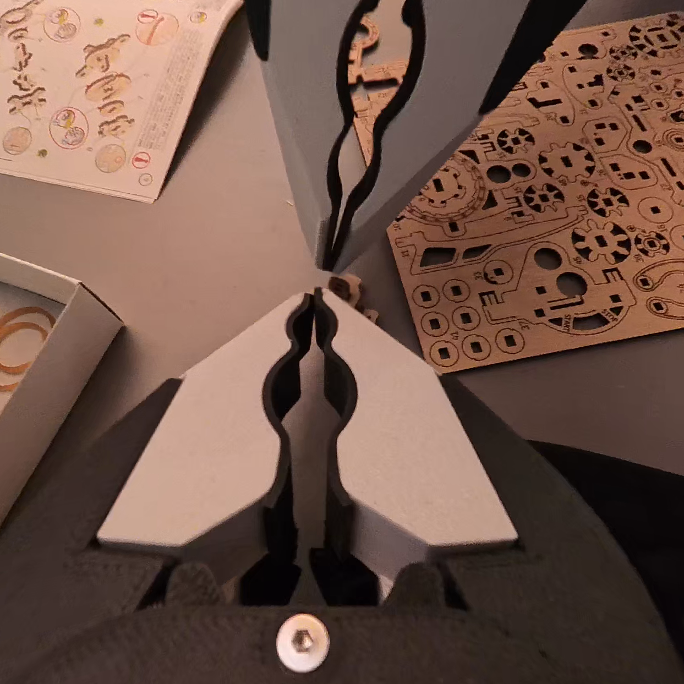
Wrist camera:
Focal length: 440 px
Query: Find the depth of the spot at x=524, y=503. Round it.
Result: The spot at x=524, y=503 sits about 7cm away.
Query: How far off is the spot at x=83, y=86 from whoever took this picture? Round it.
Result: It's about 21cm away.
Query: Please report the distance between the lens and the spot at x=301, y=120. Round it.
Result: Close to 12cm.
